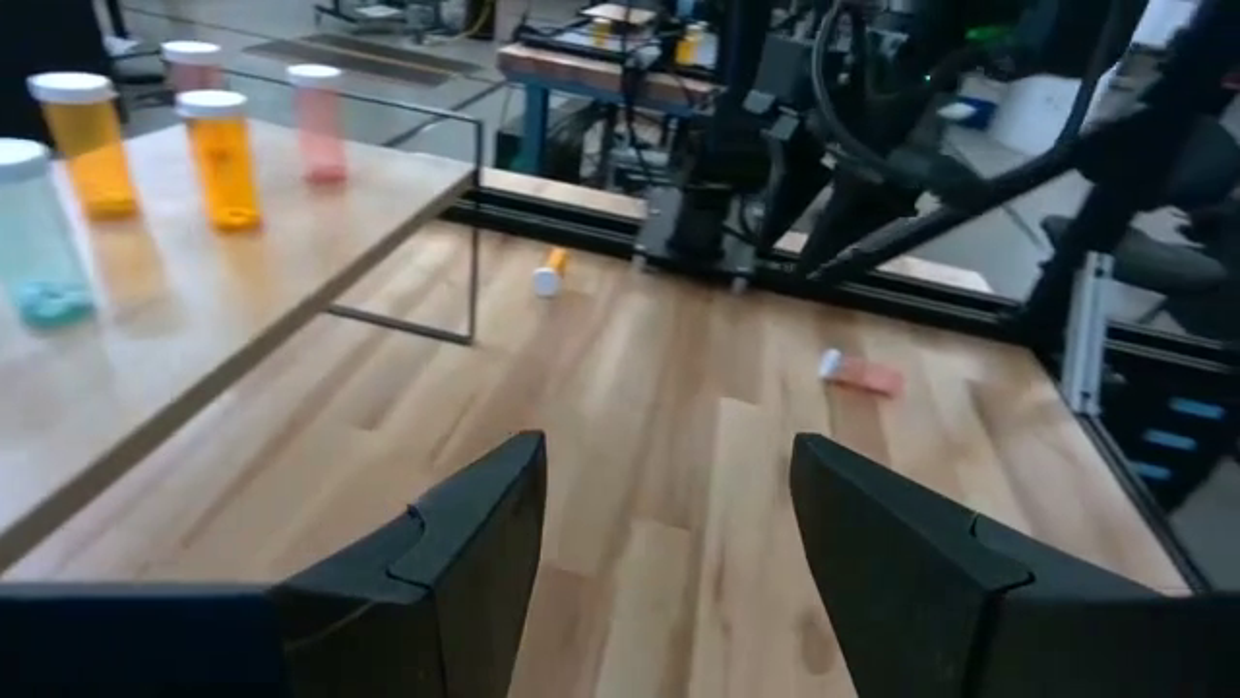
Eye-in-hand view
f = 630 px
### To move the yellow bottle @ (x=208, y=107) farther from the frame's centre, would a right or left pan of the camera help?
right

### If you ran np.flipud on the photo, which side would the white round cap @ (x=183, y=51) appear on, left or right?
left

